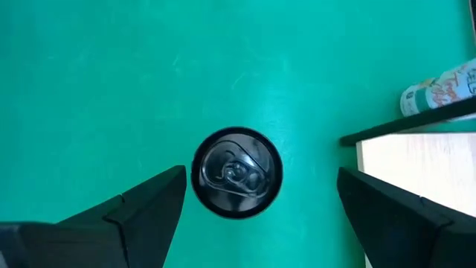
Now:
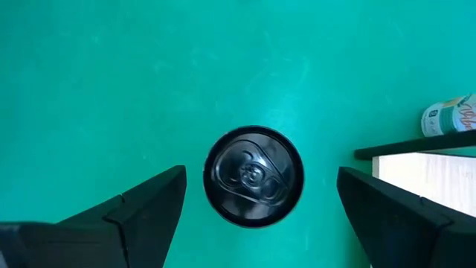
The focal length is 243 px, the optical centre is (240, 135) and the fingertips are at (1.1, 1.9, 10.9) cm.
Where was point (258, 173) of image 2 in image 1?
[241, 169]
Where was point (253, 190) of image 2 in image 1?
[238, 185]
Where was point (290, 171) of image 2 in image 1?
[270, 165]
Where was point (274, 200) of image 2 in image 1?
[257, 192]
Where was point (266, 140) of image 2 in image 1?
[246, 139]
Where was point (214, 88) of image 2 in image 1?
[199, 93]
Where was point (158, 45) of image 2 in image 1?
[141, 57]
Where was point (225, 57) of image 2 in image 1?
[207, 63]
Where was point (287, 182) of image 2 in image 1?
[268, 175]
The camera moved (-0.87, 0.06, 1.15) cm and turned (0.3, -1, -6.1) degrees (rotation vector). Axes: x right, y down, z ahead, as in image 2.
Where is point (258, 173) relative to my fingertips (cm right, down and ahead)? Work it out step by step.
Match in image 1: (241, 169)
Lens distortion: small
Corrected for the turn = (241, 169) rotated by (-0.3, 1, 6.1) degrees = (242, 170)
Parallax in x = 242 − 258 = -16 px
Pixels from centre = 242 − 240 = 2 px
Depth = (focal length × move right − pixels from centre × move ahead) ÷ parallax = (243 × (-0.87) − 2 × 1.15) ÷ (-16) = (-211.41 − 2.3) ÷ (-16) = -213.71 ÷ (-16) = 13.4 cm
Right of the camera = (x − centre x) × depth ÷ focal length = (258 − 240) × 13.4 ÷ 243 = 1.0 cm
Down from the camera = (y − centre y) × depth ÷ focal length = (173 − 135) × 13.4 ÷ 243 = 2.1 cm
From the fingertips = (right, down, depth) − fingertips = (1.0, 2.1, 13.4) − (1.1, 1.9, 10.9) = (-0.1, 0.2, 2.5) cm
Between the fingers? no
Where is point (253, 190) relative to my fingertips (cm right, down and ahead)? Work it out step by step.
Match in image 1: (238, 185)
Lens distortion: small
Corrected for the turn = (238, 185) rotated by (-0.3, 1, 6.1) degrees = (237, 186)
Parallax in x = 237 − 253 = -16 px
Pixels from centre = 237 − 240 = -3 px
Depth = (focal length × move right − pixels from centre × move ahead) ÷ parallax = (243 × (-0.87) − (-3) × 1.15) ÷ (-16) = (-211.41 − (-3.45)) ÷ (-16) = -207.96 ÷ (-16) = 13.0 cm
Right of the camera = (x − centre x) × depth ÷ focal length = (253 − 240) × 13.0 ÷ 243 = 0.7 cm
Down from the camera = (y − centre y) × depth ÷ focal length = (190 − 135) × 13.0 ÷ 243 = 2.9 cm
From the fingertips = (right, down, depth) − fingertips = (0.7, 2.9, 13.0) − (1.1, 1.9, 10.9) = (-0.4, 1.0, 2.1) cm
Between the fingers? no
